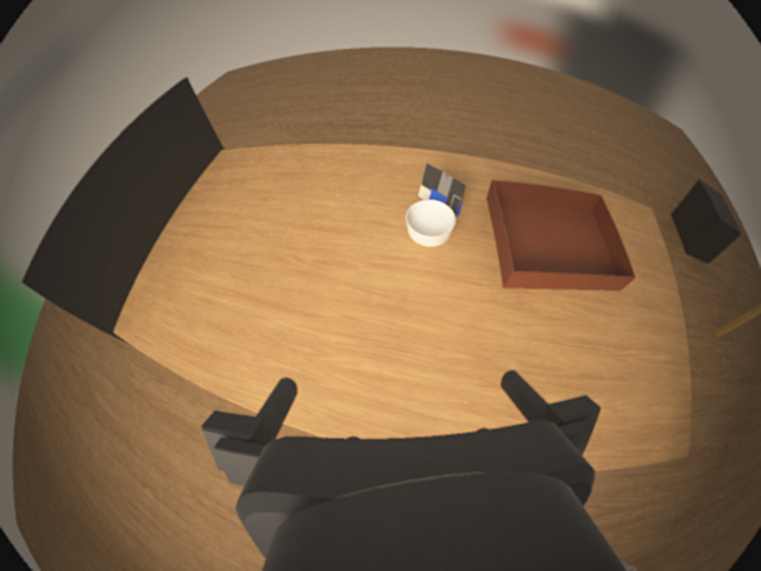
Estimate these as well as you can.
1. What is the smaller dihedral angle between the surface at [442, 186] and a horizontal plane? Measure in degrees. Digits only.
74
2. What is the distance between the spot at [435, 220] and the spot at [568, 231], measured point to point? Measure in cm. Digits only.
27.0
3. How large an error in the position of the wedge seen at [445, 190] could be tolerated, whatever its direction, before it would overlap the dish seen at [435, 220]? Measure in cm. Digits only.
0.9
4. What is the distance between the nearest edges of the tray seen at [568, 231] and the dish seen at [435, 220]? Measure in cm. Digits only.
7.5
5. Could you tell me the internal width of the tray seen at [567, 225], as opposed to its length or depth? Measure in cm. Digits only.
19.1
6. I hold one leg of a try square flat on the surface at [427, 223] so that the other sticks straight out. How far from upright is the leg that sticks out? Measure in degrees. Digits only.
0
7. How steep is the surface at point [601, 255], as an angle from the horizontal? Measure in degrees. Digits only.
1
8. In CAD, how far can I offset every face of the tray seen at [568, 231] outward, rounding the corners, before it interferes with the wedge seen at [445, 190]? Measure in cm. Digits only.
5.8
